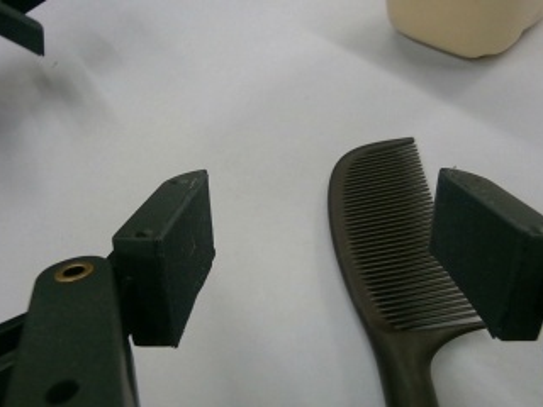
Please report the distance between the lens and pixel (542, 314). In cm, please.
About 7.3cm.
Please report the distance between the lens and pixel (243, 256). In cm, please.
About 19.5cm.
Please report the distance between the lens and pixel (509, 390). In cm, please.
About 12.8cm.
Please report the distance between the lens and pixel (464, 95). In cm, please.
About 20.1cm.
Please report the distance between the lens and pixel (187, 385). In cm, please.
About 16.9cm.
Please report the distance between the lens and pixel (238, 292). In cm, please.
About 18.5cm.
